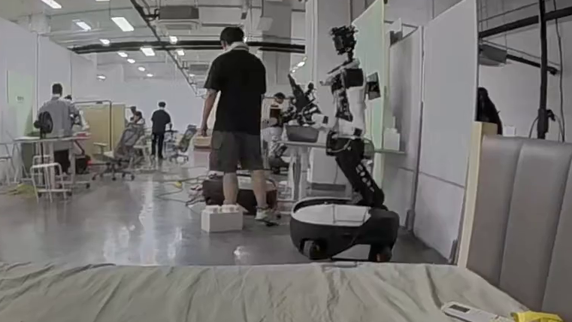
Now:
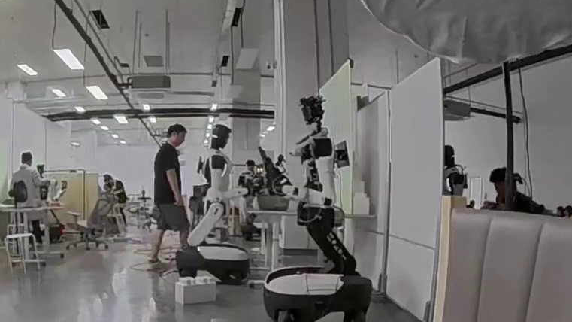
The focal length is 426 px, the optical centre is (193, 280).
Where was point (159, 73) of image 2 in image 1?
[187, 5]
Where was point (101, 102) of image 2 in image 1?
[127, 34]
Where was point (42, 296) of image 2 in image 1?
[68, 224]
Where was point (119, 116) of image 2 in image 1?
[146, 48]
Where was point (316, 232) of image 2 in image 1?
[345, 163]
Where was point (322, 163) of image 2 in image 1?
[352, 93]
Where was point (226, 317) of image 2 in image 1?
[252, 245]
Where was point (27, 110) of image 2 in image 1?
[52, 43]
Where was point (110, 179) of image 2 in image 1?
[136, 110]
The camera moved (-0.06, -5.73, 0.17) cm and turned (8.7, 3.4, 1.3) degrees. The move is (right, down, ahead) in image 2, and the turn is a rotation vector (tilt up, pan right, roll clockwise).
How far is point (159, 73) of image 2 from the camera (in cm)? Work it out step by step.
Same point in image 1: (187, 5)
Lens distortion: too large to triangulate
Estimated depth ≈ 710.7 cm
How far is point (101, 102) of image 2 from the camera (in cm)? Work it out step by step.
Same point in image 1: (127, 34)
Lens distortion: too large to triangulate
Estimated depth ≈ 707.8 cm
